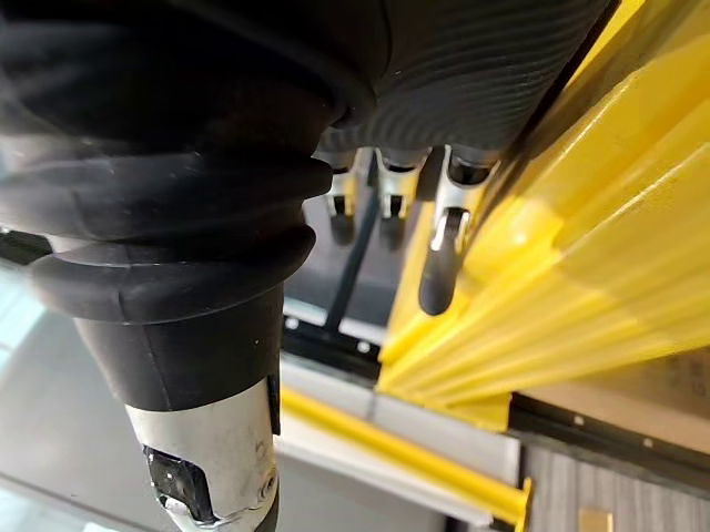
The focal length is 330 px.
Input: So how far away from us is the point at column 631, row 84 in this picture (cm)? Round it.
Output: ~7cm
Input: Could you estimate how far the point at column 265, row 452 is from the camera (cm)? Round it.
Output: ~9cm
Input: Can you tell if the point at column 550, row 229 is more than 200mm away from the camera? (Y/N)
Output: N
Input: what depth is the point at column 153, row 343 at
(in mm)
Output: ~59mm
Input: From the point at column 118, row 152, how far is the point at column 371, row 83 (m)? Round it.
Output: ~0.04m
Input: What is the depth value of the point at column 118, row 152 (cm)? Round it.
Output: ~4cm
